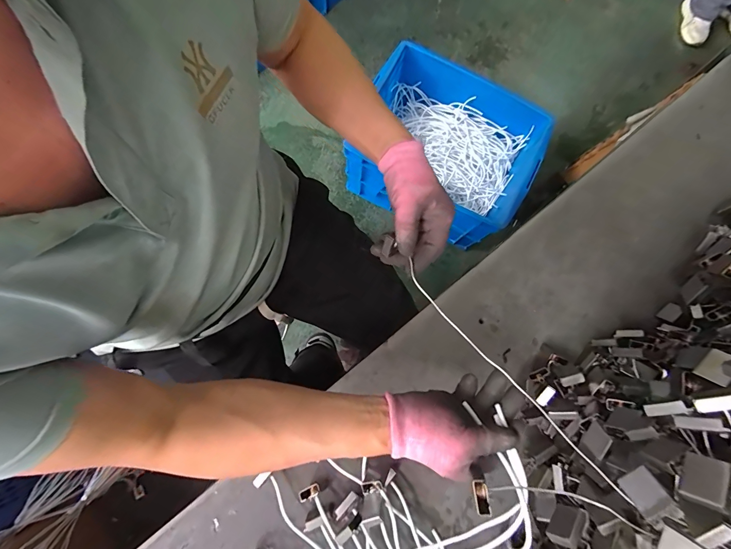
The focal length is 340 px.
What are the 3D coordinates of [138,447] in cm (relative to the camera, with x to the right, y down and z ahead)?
(-18.3, 13.9, 27.9)

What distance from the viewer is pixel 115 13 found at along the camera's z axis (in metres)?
0.162

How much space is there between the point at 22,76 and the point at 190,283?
206 millimetres

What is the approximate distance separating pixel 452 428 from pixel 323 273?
12.98 inches

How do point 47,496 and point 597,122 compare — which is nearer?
point 47,496

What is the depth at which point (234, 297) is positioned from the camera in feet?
1.263

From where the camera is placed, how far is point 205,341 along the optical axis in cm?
46.6

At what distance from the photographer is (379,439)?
315 millimetres

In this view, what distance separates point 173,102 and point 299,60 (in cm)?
22.8

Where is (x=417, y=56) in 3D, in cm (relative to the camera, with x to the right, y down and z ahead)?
(16.8, -69.4, 106.4)

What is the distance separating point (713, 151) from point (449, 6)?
132.6 cm

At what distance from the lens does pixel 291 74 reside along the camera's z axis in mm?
397

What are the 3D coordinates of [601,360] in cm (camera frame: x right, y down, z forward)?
(29.8, 10.8, 42.3)

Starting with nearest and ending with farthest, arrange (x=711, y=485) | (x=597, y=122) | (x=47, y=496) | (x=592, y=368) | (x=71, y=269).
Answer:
(x=71, y=269) < (x=711, y=485) < (x=592, y=368) < (x=47, y=496) < (x=597, y=122)

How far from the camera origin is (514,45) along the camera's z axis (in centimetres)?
139.1

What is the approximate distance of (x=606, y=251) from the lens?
0.529 m

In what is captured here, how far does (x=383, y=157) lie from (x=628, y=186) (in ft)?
1.469

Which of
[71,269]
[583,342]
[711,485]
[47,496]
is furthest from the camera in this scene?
[47,496]

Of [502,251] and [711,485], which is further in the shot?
[502,251]

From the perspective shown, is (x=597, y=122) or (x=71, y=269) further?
(x=597, y=122)

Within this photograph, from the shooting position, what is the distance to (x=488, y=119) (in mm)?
1121

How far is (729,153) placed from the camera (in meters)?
0.528

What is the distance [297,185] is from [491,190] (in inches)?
31.79
